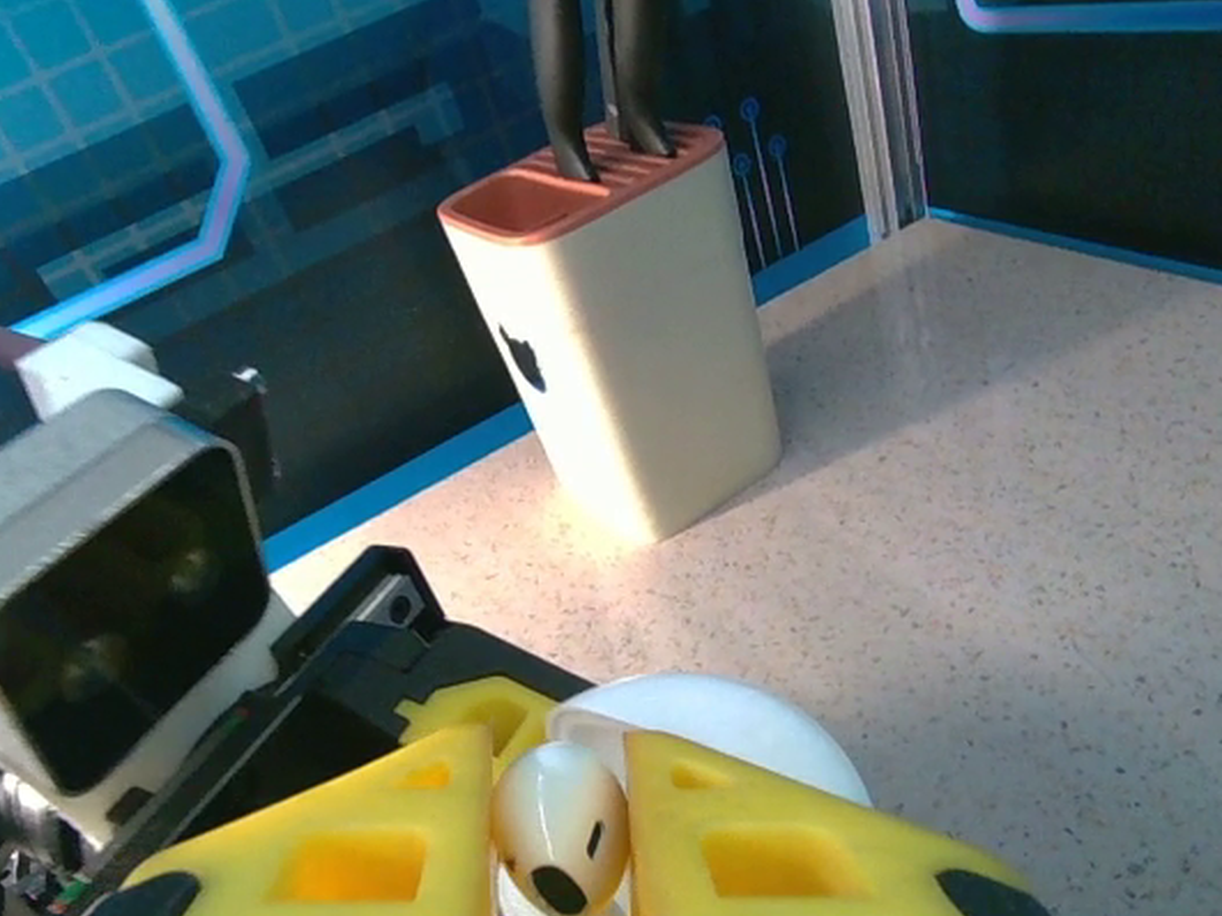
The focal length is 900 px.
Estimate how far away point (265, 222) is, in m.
0.62
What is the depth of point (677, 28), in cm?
68.4
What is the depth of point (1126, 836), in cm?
31.6
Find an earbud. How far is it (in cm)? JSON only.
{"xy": [558, 808], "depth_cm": 8.4}
